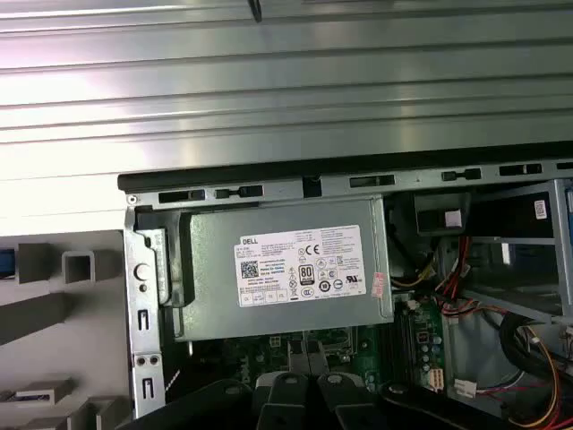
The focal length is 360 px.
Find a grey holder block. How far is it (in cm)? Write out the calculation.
Pixel: (82, 266)
Endpoints: (90, 251), (91, 282)
Size in the image = √((91 - 90)² + (282 - 251)²) = 31 px
Real size ≈ 2.9 cm
Depth = focal length × real size / size in the image = 360 × 2.9 / 31 = 33.7 cm
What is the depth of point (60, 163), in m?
0.37
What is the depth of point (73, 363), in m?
0.36
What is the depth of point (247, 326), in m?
0.21
